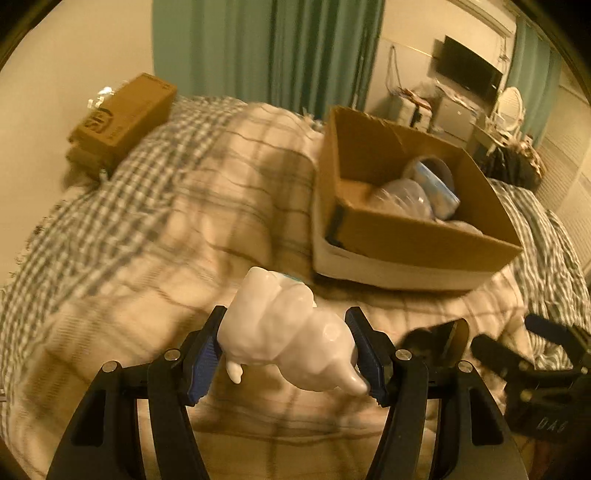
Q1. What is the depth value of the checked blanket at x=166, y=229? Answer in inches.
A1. 6.8

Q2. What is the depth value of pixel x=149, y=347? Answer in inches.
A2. 4.2

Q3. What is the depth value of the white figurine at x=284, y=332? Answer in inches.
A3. 3.3

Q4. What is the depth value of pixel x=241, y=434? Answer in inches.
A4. 4.3

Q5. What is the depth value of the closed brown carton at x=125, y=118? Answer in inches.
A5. 10.0

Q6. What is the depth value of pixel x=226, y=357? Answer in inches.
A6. 3.5

